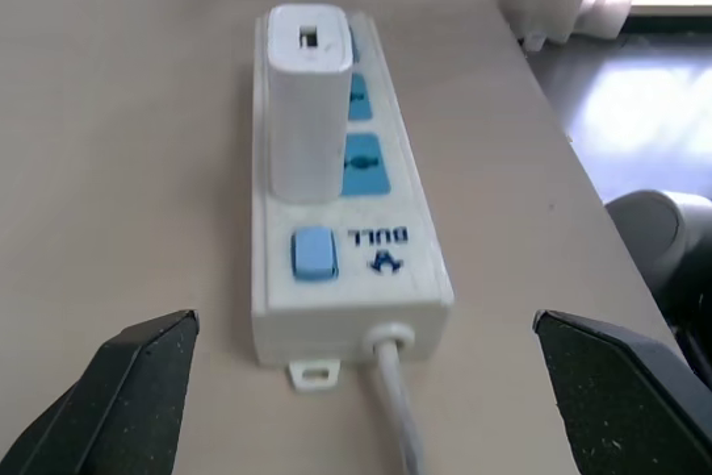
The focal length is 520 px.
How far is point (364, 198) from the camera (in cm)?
16.7
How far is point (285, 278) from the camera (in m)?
0.148
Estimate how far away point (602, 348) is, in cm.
8.0
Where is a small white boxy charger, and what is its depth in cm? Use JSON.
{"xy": [310, 100], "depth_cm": 13.6}
